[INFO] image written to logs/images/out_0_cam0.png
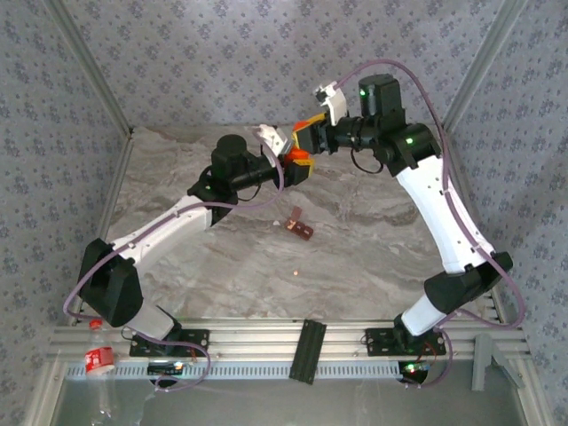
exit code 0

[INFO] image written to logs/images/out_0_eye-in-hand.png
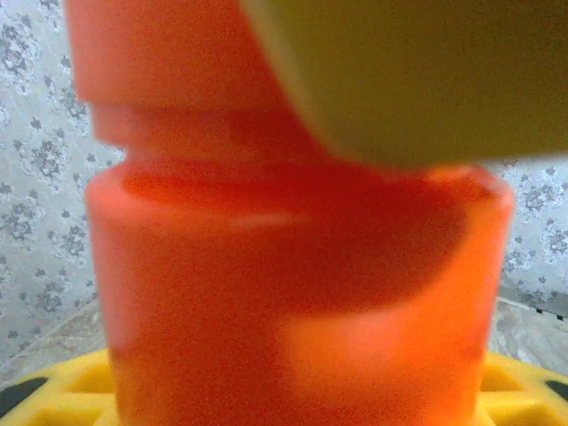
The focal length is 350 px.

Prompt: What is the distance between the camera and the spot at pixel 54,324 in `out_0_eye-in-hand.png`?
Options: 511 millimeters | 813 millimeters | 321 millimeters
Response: 511 millimeters

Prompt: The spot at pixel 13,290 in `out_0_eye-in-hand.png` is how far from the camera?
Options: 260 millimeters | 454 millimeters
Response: 454 millimeters

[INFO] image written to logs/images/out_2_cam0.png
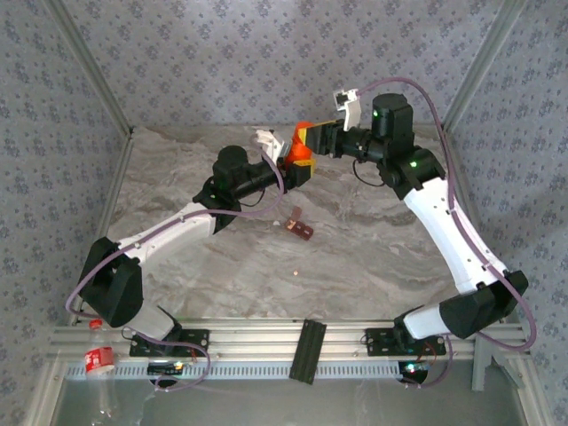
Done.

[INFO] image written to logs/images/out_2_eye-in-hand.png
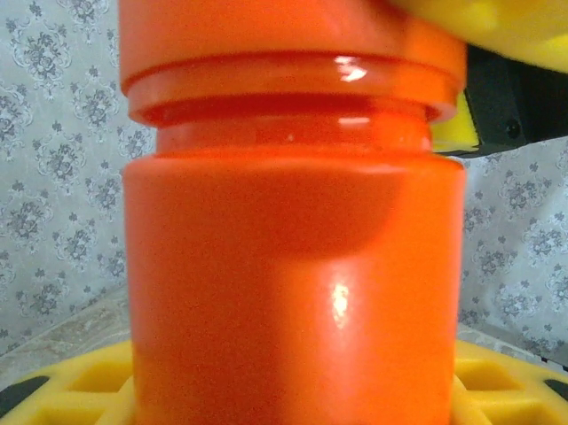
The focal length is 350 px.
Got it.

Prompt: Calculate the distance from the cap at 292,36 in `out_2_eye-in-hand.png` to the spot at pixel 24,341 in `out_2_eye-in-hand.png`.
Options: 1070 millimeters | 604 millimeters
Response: 604 millimeters

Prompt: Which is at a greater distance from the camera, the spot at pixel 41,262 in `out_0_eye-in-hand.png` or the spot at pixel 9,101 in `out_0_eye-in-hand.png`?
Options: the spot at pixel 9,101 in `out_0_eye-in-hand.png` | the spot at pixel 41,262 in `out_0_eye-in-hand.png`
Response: the spot at pixel 41,262 in `out_0_eye-in-hand.png`

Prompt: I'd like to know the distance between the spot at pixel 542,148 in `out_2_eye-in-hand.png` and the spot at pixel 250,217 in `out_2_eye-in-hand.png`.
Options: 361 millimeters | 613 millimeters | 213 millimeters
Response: 613 millimeters

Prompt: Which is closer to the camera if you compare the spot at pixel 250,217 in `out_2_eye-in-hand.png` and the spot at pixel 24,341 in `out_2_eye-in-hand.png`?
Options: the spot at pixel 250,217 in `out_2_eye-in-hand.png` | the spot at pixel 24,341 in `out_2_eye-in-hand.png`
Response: the spot at pixel 250,217 in `out_2_eye-in-hand.png`

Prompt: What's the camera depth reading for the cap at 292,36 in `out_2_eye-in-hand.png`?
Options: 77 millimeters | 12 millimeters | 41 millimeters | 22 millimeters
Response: 41 millimeters

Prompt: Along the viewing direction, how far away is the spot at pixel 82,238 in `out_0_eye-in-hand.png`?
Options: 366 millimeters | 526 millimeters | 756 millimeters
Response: 526 millimeters

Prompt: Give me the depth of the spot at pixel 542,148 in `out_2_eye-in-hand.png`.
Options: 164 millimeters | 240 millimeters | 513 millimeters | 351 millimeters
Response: 513 millimeters

